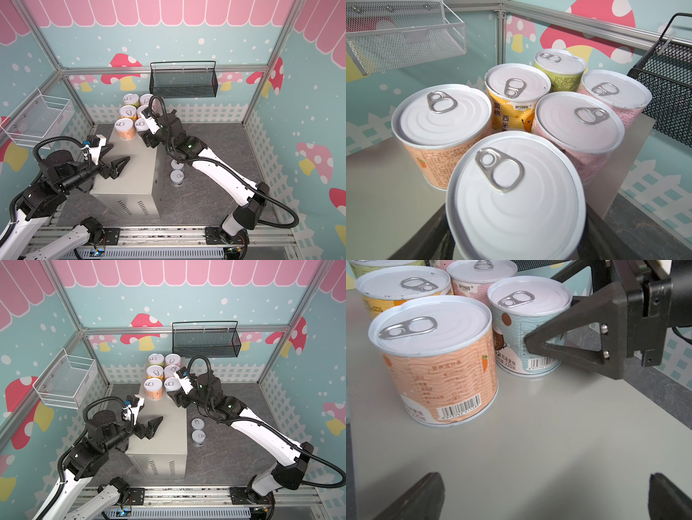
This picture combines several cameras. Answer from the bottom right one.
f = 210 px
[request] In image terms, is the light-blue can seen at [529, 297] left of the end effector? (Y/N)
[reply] Y.
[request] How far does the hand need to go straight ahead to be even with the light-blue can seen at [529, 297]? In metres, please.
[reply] Approx. 0.125 metres.
